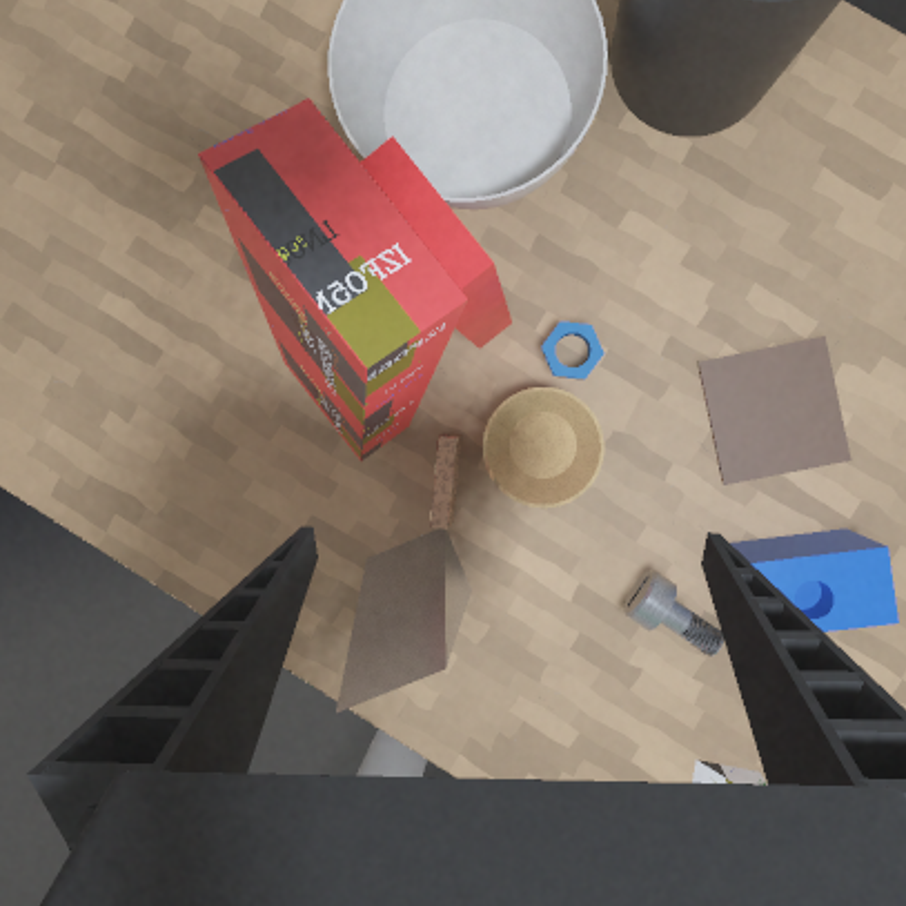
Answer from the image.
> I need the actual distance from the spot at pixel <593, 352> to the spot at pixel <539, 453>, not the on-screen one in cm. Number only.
8.2
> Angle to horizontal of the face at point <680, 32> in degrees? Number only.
89
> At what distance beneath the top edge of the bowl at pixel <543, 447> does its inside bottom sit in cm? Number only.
2.2
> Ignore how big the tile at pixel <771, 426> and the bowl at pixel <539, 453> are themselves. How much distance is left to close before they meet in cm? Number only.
8.4
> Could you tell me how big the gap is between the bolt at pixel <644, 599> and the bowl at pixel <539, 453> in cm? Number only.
7.5
